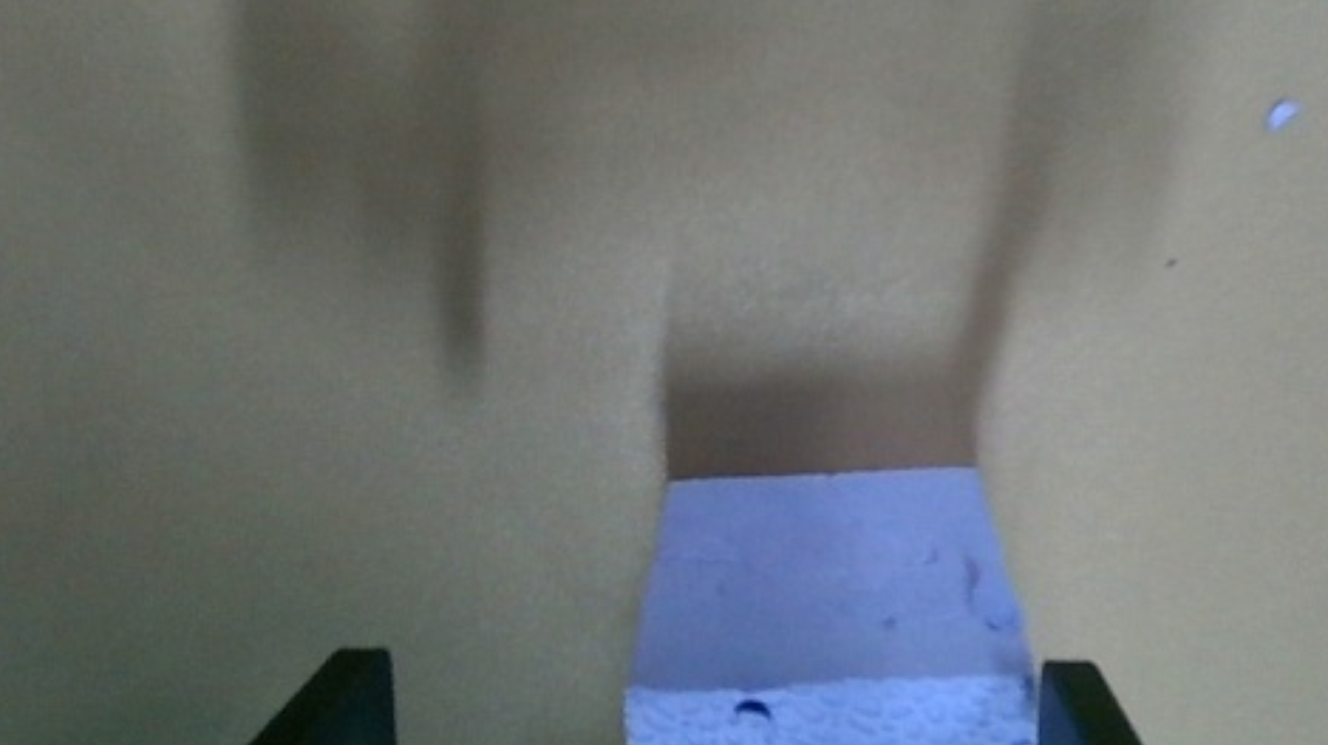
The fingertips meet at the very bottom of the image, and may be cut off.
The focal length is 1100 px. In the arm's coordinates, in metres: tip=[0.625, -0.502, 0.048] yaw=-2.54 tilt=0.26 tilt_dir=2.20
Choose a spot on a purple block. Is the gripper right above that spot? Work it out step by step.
Purple block: pixel (831, 701)
Where the gripper would land: (718, 716)
Error right in the picture ≈ 0.016 m
Error up in the picture ≈ 0.012 m
Picture right, in the arm's axes = (cos(yaw), sin(yaw)) = (cos(-2.54), sin(-2.54)) = (-0.824, -0.566)
Picture up, in the arm's axes = (-sin(yaw), cos(yaw)) = (0.566, -0.824)
Move = error right × picture right + error up × picture up = 0.016 × (-0.824, -0.566) + 0.012 × (0.566, -0.824) = (-0.006, -0.019) m
Target = tip + move = (0.625, -0.502) + (-0.006, -0.019) = (0.619, -0.521) m
Distance to move = √((-0.006)² + (-0.019)²) = 0.01992 m
Lined up (within 0.02 m)? 0.01992 < 0.02, so yes
